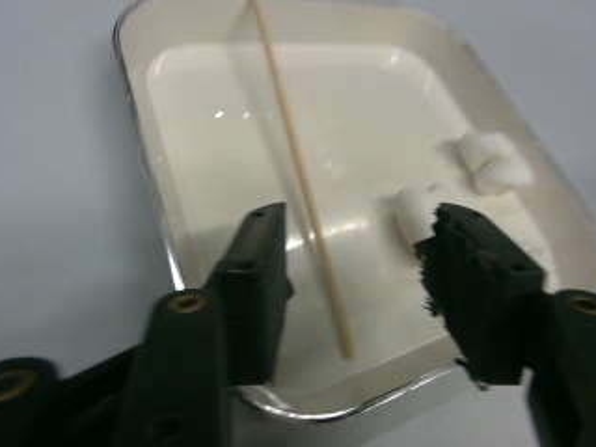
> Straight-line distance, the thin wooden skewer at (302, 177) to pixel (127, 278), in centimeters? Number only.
6.5
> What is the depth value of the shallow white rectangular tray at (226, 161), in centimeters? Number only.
14.1
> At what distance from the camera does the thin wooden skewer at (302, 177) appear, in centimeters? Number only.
14.4
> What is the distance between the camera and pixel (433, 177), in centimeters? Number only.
16.2
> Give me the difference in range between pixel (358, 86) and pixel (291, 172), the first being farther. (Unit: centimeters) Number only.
3.3
